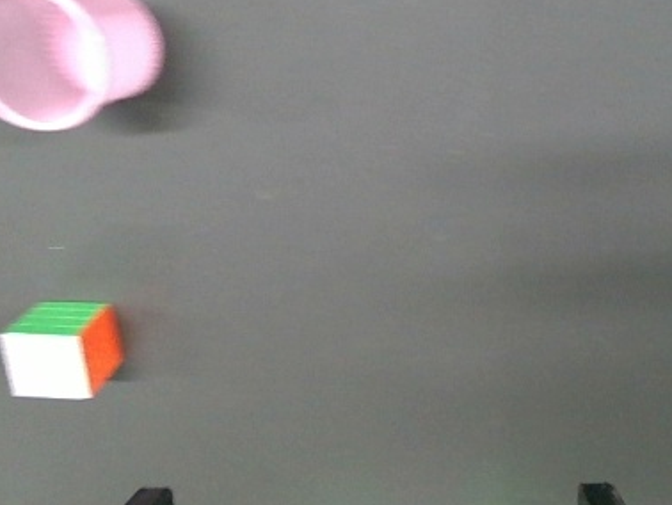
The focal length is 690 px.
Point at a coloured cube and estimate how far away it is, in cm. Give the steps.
Location: (59, 351)
Edges: (60, 303), (60, 397)
Span in the image = 397 - 303 = 94 px
Actual span ≈ 8.1 cm
Depth = focal length × actual span / span in the image = 690 × 8.1 / 94 = 59.5 cm
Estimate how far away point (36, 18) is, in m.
0.475
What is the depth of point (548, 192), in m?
0.543
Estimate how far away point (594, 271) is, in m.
0.568
